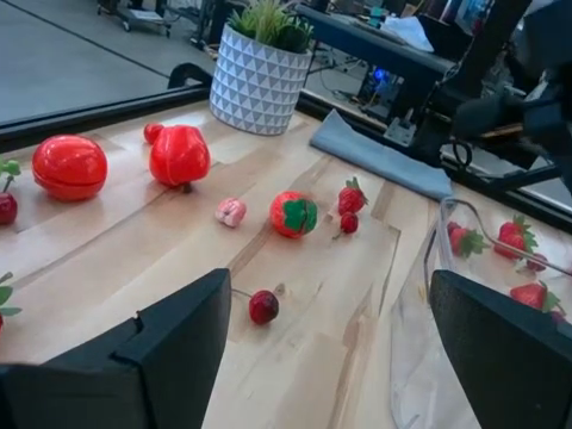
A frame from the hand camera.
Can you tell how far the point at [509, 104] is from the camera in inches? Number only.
11.6
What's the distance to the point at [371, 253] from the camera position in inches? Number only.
13.6
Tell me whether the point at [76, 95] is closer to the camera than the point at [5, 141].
No.
